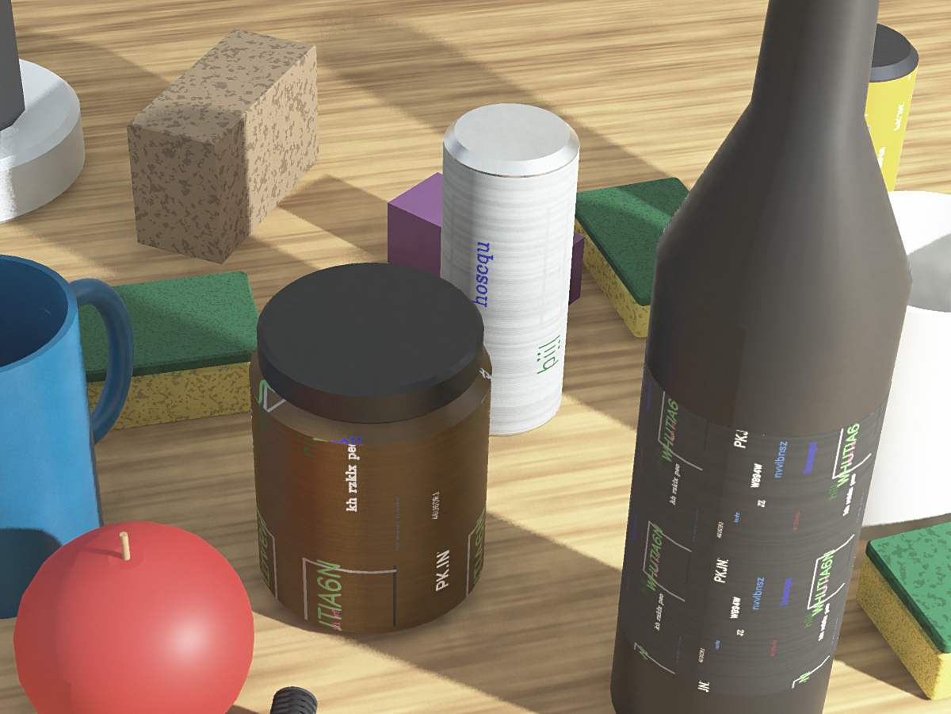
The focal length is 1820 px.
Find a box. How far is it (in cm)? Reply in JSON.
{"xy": [224, 144], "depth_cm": 83.6}
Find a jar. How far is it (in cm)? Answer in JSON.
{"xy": [370, 446], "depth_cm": 61.2}
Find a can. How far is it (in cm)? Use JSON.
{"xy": [513, 249], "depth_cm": 70.7}
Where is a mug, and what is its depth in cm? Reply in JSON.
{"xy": [51, 415], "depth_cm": 63.6}
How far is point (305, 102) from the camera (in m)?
0.91
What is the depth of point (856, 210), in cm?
50.8
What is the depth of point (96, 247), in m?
0.87
